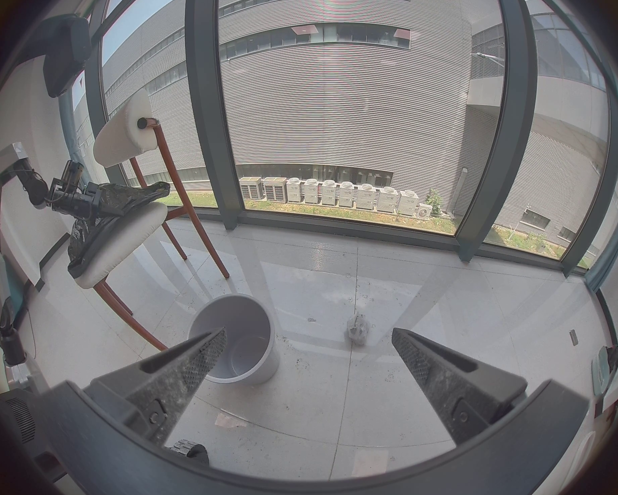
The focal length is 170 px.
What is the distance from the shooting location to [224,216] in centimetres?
100.7

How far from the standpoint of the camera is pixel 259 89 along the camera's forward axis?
0.65m

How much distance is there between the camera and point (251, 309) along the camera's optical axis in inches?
17.97

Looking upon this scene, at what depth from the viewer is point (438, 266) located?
804mm

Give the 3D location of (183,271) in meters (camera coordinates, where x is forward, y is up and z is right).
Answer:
(0.811, -0.130, -0.668)

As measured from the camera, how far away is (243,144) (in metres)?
0.86

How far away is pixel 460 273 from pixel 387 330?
580 millimetres

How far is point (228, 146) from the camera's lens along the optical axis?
0.86 meters

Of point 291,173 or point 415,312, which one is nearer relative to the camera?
point 415,312

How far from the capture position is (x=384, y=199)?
893 millimetres

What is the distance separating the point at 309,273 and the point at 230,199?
0.66 meters

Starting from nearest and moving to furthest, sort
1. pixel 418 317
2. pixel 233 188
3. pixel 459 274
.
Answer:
pixel 418 317 < pixel 459 274 < pixel 233 188

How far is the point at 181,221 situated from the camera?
3.938ft

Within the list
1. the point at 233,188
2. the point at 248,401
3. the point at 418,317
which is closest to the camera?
the point at 248,401

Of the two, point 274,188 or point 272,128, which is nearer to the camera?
point 272,128

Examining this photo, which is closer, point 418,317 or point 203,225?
point 418,317

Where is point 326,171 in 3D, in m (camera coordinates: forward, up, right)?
(0.874, 0.397, 0.093)

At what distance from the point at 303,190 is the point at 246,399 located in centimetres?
98.2

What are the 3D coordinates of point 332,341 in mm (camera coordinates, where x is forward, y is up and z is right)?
(569, -331, 83)

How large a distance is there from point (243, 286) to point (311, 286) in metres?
0.30

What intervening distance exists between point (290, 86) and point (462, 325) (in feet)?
4.27

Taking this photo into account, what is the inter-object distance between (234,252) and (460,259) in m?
1.31

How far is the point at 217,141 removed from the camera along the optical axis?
76.5cm
